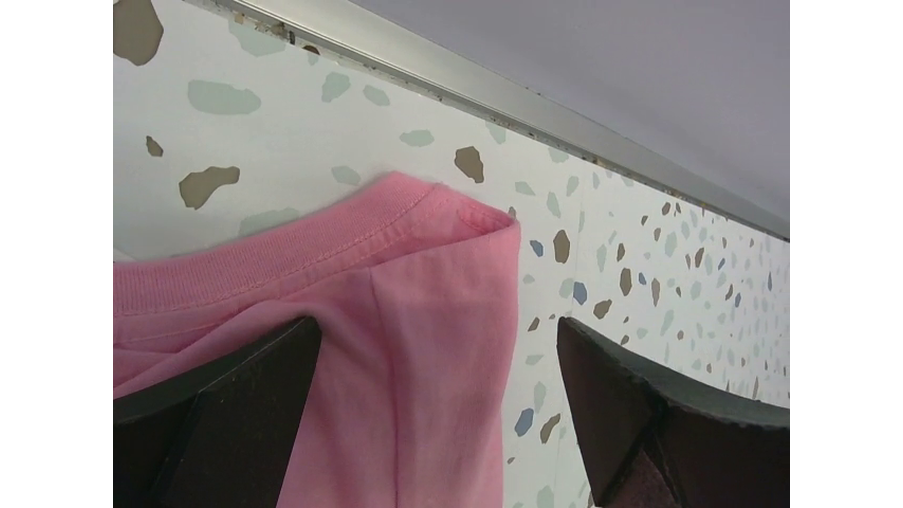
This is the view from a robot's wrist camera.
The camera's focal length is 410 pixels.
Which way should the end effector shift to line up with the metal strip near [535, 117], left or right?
Right
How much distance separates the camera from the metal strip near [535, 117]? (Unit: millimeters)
~227 millimeters
